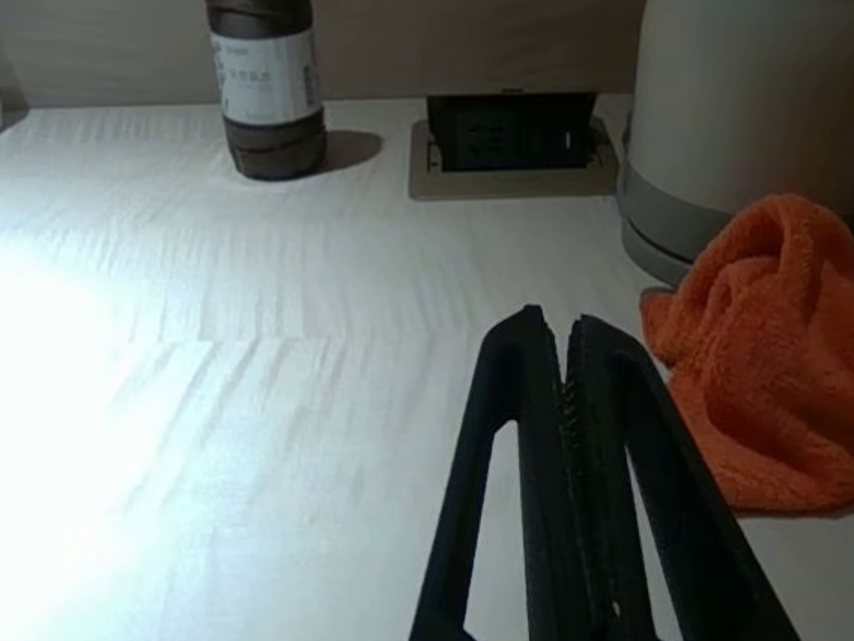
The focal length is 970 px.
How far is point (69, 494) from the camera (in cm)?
39.8
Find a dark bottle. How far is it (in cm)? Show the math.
Position in the image: (257, 6)
Opposite edges: (207, 15), (310, 4)
Apparent size = √((310 - 207)² + (15 - 4)²) = 104 px
Physical size ≈ 6.1 cm
Distance from the camera = focal length · physical size / apparent size = 970 · 6.1 / 104 = 56.9 cm
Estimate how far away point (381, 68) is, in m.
0.720
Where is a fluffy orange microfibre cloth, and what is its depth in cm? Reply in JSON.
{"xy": [812, 397], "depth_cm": 36.9}
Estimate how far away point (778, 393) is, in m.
0.373
